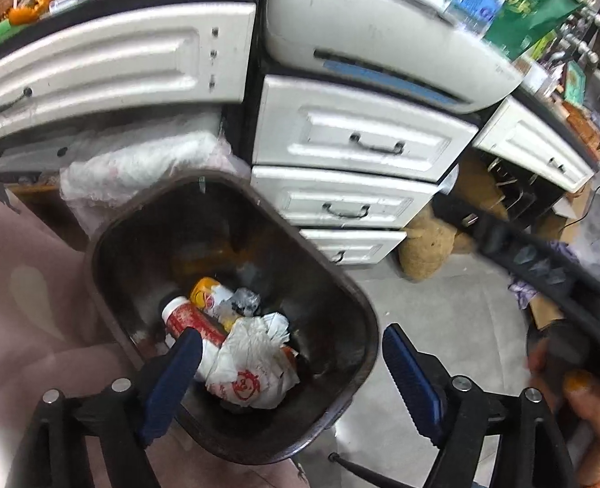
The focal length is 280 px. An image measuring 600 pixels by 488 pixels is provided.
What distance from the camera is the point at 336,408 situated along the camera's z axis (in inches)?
7.97

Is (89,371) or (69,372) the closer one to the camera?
(69,372)

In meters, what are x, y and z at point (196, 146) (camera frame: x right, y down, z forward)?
(-0.161, -0.155, 0.396)

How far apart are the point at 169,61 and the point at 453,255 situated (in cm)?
118.6

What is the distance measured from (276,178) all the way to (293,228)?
0.235 meters

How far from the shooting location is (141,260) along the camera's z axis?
1.067ft

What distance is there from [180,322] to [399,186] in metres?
0.510

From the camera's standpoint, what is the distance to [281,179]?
0.502m

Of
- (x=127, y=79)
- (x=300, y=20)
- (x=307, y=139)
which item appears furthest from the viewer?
(x=307, y=139)

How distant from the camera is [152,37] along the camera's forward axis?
0.232m

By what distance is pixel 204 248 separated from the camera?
0.409 metres

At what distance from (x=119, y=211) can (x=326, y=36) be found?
0.316 metres

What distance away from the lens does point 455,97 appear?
1.182 ft

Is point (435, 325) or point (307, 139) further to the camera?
point (435, 325)

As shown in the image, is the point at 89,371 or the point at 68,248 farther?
the point at 68,248

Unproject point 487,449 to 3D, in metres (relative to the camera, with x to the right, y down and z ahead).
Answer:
(0.774, 0.814, 0.683)

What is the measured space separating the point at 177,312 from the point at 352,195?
414 millimetres

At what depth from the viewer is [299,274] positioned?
319 millimetres

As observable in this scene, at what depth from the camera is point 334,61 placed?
12.32 inches

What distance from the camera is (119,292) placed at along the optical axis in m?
0.274

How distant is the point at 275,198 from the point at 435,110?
35.5 cm

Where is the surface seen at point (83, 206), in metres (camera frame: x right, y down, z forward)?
(-0.414, -0.077, 0.407)

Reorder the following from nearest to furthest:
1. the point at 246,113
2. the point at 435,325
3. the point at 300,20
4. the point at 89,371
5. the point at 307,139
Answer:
the point at 89,371 < the point at 300,20 < the point at 246,113 < the point at 307,139 < the point at 435,325
